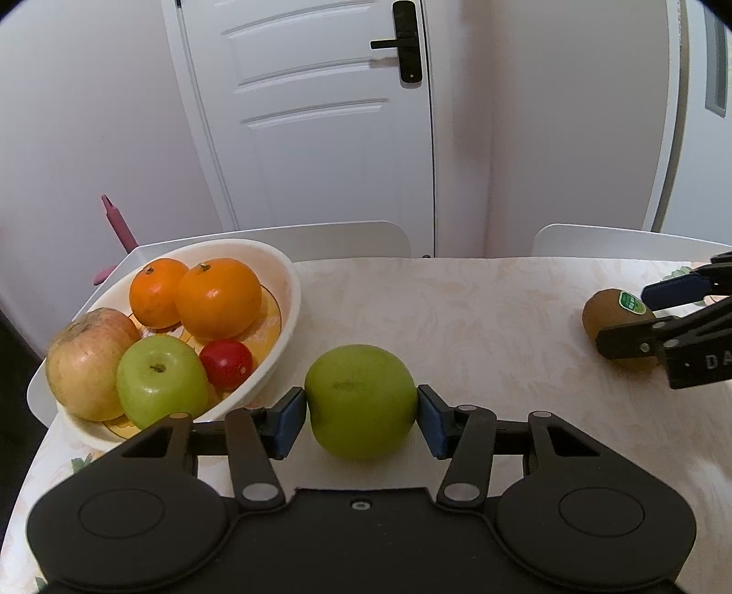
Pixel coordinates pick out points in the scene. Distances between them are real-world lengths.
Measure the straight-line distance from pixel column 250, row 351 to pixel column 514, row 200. roughly 83.3 centimeters
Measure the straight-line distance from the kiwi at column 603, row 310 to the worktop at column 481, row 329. roughly 8.3 centimeters
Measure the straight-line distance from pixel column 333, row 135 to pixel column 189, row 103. roughly 53.8 centimeters
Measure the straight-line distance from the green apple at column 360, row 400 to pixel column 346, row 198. roughly 111.8 centimeters
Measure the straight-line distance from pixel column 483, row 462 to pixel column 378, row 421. roughly 6.2 centimeters
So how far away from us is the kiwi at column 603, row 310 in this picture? roughly 17.3 centimeters
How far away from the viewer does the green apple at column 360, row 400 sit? roughly 12.9 centimeters
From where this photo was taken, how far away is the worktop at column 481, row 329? roughly 21.5 centimeters
